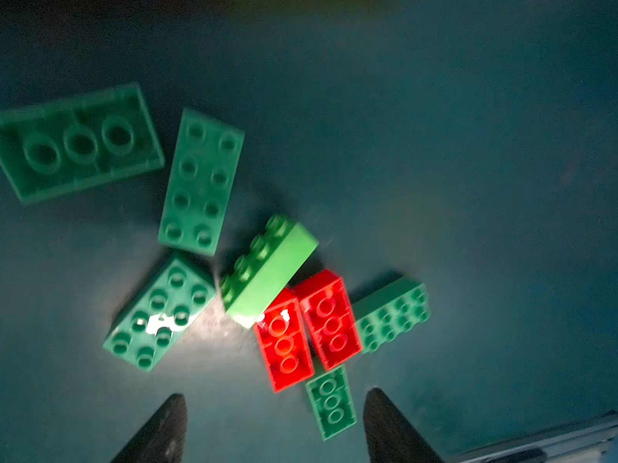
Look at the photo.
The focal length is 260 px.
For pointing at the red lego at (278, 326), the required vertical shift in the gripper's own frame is down.
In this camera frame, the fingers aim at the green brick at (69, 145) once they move up.
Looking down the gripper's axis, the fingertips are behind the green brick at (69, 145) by 6.1cm.
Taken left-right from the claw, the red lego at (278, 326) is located 0.5cm to the right.
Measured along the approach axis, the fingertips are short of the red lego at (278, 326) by 7.2cm.
